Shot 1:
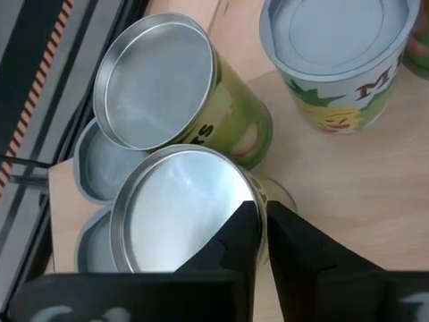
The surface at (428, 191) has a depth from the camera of 160 millimetres.
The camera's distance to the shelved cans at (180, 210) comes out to 125 millimetres.
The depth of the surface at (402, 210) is 164 millimetres.
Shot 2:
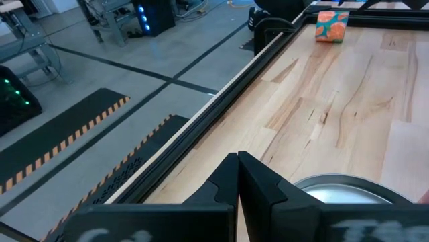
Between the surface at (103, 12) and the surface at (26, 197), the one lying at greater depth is the surface at (103, 12).
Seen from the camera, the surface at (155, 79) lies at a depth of 2263 millimetres.
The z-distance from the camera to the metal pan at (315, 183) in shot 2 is 239 millimetres.
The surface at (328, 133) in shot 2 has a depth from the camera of 303 millimetres.
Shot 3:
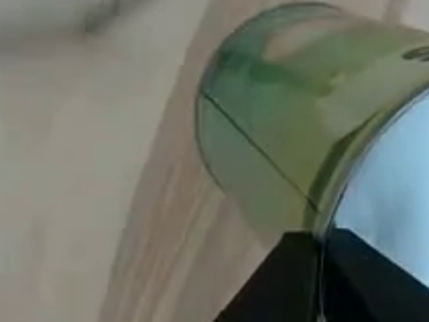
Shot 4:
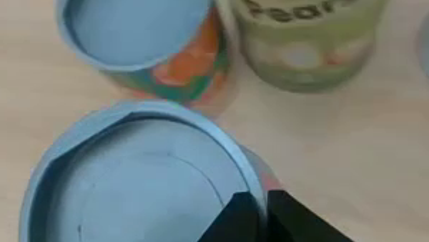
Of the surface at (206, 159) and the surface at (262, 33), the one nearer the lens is the surface at (206, 159).
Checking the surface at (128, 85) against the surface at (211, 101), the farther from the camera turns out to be the surface at (211, 101).
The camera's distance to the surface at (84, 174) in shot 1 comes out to 210 millimetres.
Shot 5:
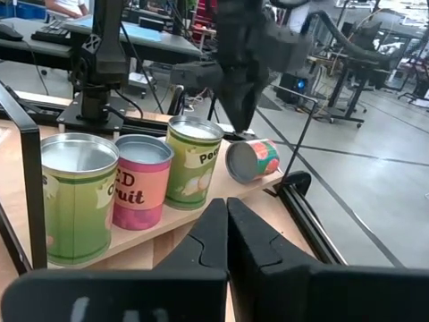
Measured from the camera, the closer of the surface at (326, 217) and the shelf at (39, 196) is the shelf at (39, 196).
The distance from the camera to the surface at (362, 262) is 1781 millimetres.
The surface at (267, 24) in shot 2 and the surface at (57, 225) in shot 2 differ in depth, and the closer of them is the surface at (267, 24) in shot 2.
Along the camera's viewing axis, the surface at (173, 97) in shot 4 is 205 millimetres out.
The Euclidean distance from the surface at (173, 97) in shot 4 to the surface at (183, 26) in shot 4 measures 38 millimetres.
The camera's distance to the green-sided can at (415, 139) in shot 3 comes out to 122 millimetres.
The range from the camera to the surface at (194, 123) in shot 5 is 363 millimetres.
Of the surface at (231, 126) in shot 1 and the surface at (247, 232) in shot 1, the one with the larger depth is the surface at (231, 126) in shot 1.
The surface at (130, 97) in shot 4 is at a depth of 236 millimetres.
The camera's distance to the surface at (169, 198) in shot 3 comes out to 316 millimetres.
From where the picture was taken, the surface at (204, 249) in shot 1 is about 68 millimetres away.
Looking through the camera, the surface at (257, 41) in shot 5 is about 334 millimetres away.
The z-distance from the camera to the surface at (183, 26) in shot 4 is 178 millimetres.
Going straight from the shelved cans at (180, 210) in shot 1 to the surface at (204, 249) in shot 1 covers 58 millimetres.
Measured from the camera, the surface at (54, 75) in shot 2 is 2759 millimetres away.
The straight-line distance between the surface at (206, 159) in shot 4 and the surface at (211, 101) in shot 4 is 113 millimetres.
